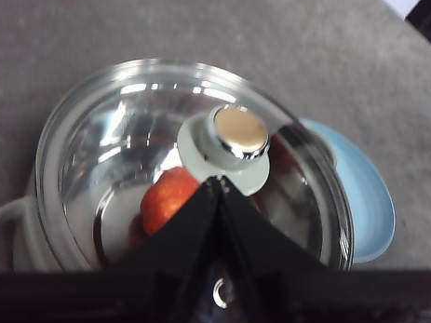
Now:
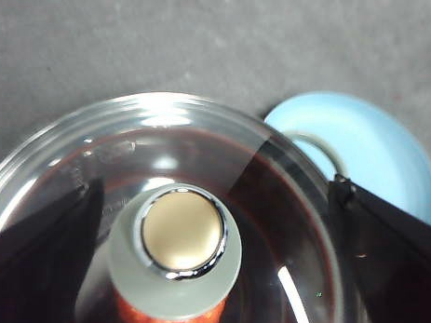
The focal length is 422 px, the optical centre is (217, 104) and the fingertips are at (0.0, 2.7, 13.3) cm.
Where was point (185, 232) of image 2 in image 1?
[241, 131]
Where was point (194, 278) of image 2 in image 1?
[246, 159]
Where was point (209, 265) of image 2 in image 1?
[257, 154]
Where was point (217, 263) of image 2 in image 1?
[257, 160]
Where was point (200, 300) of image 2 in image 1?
[244, 182]
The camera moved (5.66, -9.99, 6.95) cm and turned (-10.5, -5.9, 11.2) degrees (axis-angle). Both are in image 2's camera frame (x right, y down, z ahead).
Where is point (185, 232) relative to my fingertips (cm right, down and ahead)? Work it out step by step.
In image 1: (241, 131)
Lens distortion: small
Corrected for the turn = (241, 131) rotated by (10.5, 5.9, -11.2) degrees = (282, 44)
Parallax in y = 44 - 232 = -188 px
Pixels from centre = 44 - 104 = -60 px
Depth = (focal length * move down - pixels from centre * move ahead) / parallax = (422 * (-9.99) - (-60) * 6.95) / (-188) = (-4215.78 - (-417)) / (-188) = -3798.78 / (-188) = 20.2 cm
Right of the camera = (x - centre x) * depth / focal length = (185 - 217) * 20.2 / 422 = -1.5 cm
Down from the camera = (y - centre y) * depth / focal length = (232 - 104) * 20.2 / 422 = 6.1 cm
From the fingertips = (right, down, depth) - fingertips = (-1.5, 6.1, 20.2) - (0.0, 2.7, 13.3) = (-1.5, 3.4, 6.9) cm
Between the fingers? no
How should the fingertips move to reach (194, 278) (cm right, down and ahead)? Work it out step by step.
In image 1: (246, 159)
Lens distortion: small
Corrected for the turn = (246, 159) rotated by (10.5, 5.9, -11.2) degrees = (292, 71)
Parallax in y = 71 - 278 = -207 px
Pixels from centre = 71 - 104 = -33 px
Depth = (focal length * move down - pixels from centre * move ahead) / parallax = (422 * (-9.99) - (-33) * 6.95) / (-207) = (-4215.78 - (-229.35)) / (-207) = -3986.43 / (-207) = 19.3 cm
Right of the camera = (x - centre x) * depth / focal length = (194 - 217) * 19.3 / 422 = -1.1 cm
Down from the camera = (y - centre y) * depth / focal length = (278 - 104) * 19.3 / 422 = 8.0 cm
From the fingertips = (right, down, depth) - fingertips = (-1.1, 8.0, 19.3) - (0.0, 2.7, 13.3) = (-1.1, 5.3, 6.0) cm
Between the fingers? no
